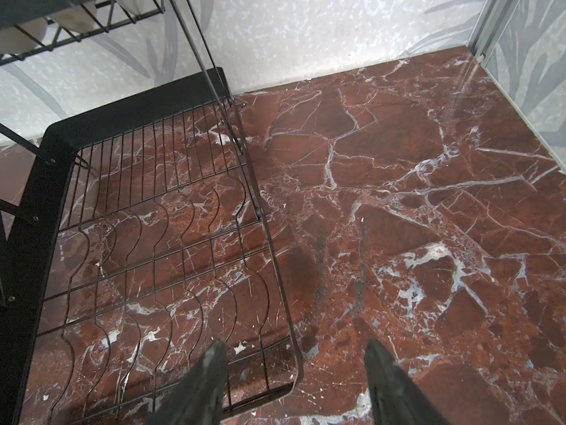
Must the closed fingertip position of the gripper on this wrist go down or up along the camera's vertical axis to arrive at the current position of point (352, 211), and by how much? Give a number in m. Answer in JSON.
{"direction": "up", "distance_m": 0.052}

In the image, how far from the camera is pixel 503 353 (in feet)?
0.694

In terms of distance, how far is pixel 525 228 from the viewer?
256mm

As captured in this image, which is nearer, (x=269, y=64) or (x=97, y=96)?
(x=269, y=64)

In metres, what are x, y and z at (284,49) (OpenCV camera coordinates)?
(0.003, -0.273, 0.430)

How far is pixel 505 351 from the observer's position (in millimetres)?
212

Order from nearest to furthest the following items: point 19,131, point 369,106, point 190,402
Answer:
point 190,402 → point 369,106 → point 19,131

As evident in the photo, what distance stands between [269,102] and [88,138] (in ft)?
1.031

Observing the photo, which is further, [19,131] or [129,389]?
[19,131]

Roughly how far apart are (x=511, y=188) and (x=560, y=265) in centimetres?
9.1

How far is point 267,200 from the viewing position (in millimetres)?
334

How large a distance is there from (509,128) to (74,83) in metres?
0.720

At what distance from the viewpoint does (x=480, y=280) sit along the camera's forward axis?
0.792 ft

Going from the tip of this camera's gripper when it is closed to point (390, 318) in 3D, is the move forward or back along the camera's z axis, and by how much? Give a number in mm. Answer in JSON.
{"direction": "forward", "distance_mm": 147}

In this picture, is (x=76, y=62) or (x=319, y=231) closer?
(x=319, y=231)

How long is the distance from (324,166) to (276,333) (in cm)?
21.3

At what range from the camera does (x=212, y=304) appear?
0.926ft

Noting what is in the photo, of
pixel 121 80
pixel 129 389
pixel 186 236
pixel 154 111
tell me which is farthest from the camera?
pixel 121 80

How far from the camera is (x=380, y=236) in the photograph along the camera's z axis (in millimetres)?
282

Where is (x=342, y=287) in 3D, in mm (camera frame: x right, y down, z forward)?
(68, 79, 264)

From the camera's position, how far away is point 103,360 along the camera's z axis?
27.7 centimetres

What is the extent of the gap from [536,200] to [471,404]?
22.7 cm

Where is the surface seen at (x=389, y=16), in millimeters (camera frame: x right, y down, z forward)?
(182, -309, 398)

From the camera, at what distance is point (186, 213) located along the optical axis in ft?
1.143

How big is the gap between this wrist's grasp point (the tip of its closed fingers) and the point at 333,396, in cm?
17.3

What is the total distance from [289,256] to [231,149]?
0.642 feet

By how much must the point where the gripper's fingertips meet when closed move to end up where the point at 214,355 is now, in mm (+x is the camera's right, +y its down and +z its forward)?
(-29, -5, -11)
